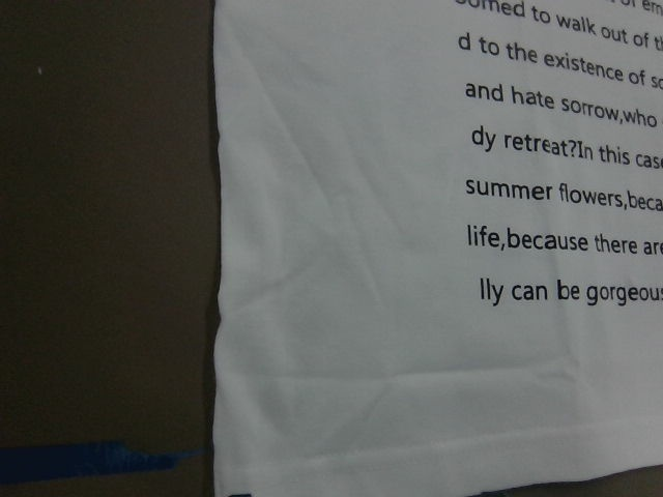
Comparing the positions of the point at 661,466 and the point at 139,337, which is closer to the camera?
the point at 139,337

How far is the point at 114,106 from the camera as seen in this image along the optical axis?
0.540ft

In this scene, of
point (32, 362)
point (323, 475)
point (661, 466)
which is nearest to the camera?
point (32, 362)

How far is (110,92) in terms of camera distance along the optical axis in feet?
0.540

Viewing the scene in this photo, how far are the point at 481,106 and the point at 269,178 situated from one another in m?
0.104

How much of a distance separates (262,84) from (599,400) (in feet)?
0.640

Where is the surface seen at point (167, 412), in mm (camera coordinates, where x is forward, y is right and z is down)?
(157, -54, 53)

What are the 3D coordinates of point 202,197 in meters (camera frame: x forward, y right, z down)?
(0.170, -0.046, -0.019)

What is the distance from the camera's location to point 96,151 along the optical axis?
161mm

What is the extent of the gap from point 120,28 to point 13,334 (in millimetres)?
109

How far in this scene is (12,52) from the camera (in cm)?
15.6

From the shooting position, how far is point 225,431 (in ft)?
0.525

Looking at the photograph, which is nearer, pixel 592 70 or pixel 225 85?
pixel 225 85

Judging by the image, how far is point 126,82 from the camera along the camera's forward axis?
0.548 ft

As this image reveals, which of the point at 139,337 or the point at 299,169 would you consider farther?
the point at 299,169

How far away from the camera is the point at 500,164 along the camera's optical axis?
0.213 m

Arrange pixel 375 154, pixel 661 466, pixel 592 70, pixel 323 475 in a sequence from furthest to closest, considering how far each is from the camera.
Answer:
pixel 592 70
pixel 661 466
pixel 375 154
pixel 323 475

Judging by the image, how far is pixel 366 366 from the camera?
179mm

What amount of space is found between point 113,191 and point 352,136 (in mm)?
90

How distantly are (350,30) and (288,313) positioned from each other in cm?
11.8

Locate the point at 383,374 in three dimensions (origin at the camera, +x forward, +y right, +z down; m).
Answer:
(0.181, 0.019, 0.046)

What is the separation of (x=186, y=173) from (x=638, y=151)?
0.724 feet

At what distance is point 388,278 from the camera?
0.616ft
